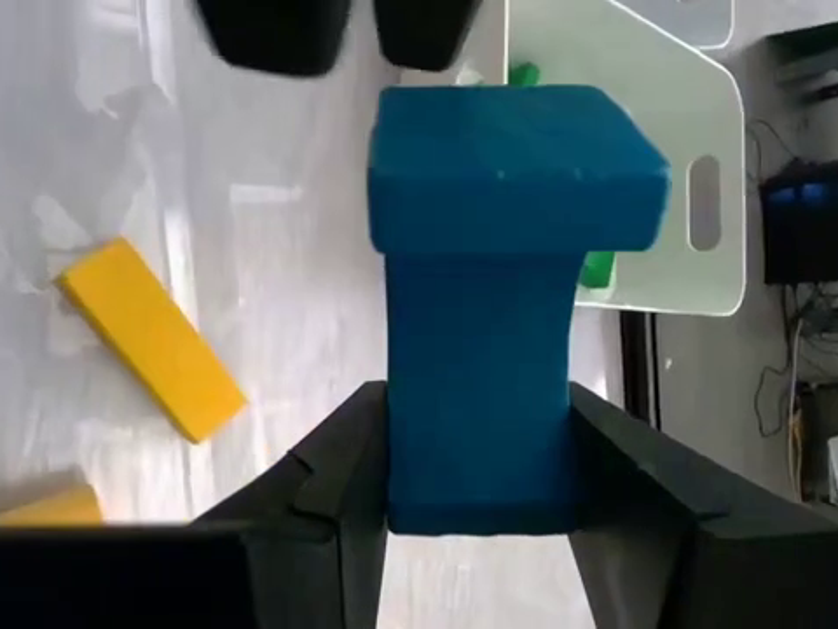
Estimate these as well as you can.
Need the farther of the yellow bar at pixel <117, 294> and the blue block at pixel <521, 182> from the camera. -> the yellow bar
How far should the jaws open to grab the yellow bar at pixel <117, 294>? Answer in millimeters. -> 25 millimeters
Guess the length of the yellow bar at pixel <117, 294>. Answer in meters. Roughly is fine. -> 0.07 meters
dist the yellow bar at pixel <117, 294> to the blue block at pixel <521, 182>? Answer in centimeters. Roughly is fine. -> 18 centimeters
